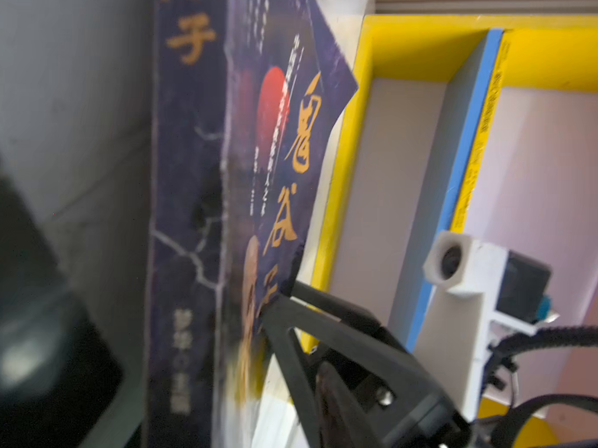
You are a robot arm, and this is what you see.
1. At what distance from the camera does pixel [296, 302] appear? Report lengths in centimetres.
It's 14.6 cm away.
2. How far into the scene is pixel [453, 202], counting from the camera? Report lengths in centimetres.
Depth: 36.0 cm.
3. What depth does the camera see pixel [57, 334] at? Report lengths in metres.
0.057 m from the camera.
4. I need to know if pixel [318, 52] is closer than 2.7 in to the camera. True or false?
false
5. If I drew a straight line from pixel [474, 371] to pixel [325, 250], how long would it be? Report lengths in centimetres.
Around 27.1 cm, point to point.
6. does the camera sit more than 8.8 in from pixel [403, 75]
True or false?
true
